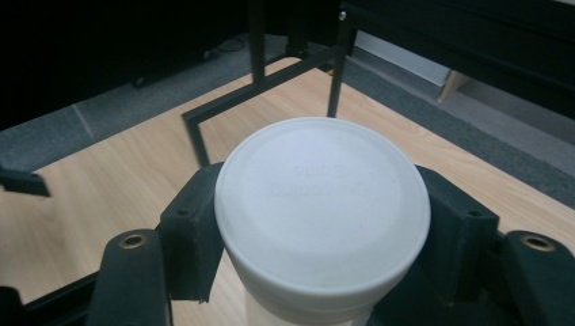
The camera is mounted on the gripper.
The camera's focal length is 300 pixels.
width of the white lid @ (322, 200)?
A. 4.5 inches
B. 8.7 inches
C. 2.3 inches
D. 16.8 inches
C.
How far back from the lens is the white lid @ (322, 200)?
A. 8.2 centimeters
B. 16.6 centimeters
A.
